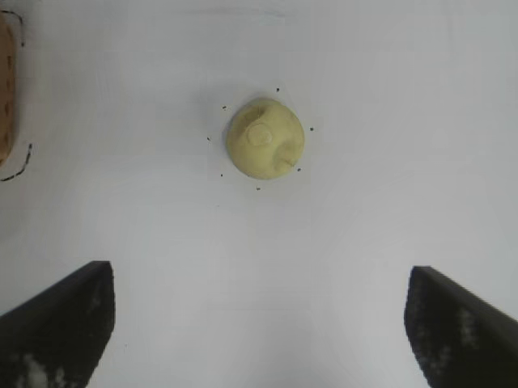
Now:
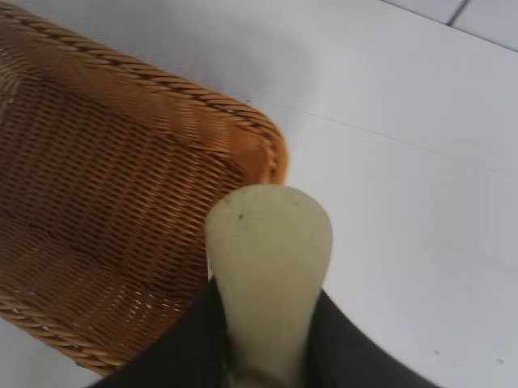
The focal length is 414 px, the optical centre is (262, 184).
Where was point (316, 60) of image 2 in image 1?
out of view
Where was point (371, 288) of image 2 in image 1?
[154, 75]
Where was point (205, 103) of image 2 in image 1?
out of view
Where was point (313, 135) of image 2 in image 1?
out of view
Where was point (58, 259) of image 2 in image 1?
out of view
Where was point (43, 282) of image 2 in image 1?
out of view
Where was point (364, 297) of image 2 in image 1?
[151, 84]
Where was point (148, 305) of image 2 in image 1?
out of view
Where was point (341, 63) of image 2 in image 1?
out of view
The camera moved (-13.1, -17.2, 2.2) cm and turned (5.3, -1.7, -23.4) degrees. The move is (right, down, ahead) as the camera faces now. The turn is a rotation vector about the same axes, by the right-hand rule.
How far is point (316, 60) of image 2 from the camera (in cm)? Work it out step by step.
In image 1: out of view, so can't triangulate
Depth ≈ 36.7 cm
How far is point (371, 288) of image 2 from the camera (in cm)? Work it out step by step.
In image 1: (154, 75)
Lens distortion: small
Corrected for the turn = (154, 75) rotated by (-5.3, 1.7, 23.4) degrees = (212, 84)
Parallax in y = 84 - 288 = -204 px
Pixels from centre = 84 - 184 = -100 px
Depth = (focal length × move down - pixels from centre × move ahead) / parallax = (414 × (-17.2) - (-100) × 2.2) / (-204) = (-7120.8 - (-220)) / (-204) = -6900.8 / (-204) = 33.8 cm
